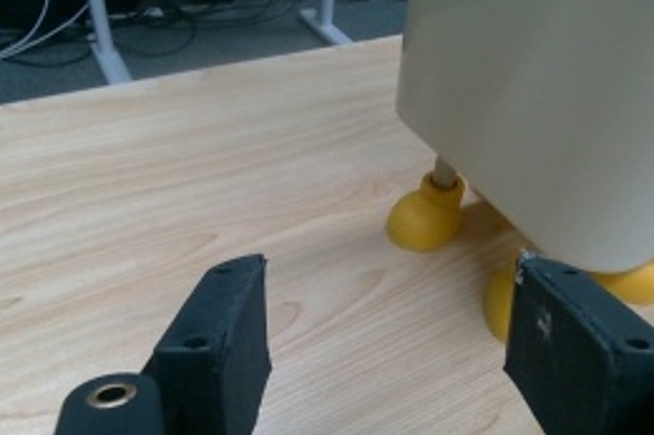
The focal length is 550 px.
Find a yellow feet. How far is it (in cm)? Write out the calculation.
Pixel: (426, 212)
Endpoints: (420, 251), (430, 176)
Apparent span = sqrt((430 - 420)**2 + (251 - 176)**2) = 76 px
Physical span ~ 4.1 cm
Distance from the camera = focal length * physical span / apparent span = 550 * 4.1 / 76 = 29.7 cm
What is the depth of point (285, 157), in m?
0.348
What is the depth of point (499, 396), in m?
0.243
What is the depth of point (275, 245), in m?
0.295
